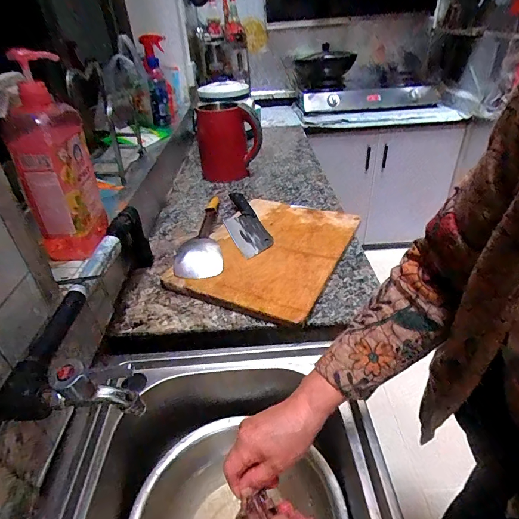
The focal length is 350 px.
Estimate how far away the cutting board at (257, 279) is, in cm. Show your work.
Edge pixels: (168, 269), (310, 312)
Real span ≈ 32.5 cm
Span in pixels = √((310 - 168)² + (312 - 269)²) = 148 px
Distance = focal length · real span / span in pixels = 350 · 32.5 / 148 = 76.9 cm
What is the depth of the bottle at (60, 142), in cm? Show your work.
Edge pixels: (14, 48), (85, 259)
Real span ≈ 33.5 cm
Span in pixels = √((85 - 14)² + (259 - 48)²) = 223 px
Distance = focal length · real span / span in pixels = 350 · 33.5 / 223 = 52.6 cm
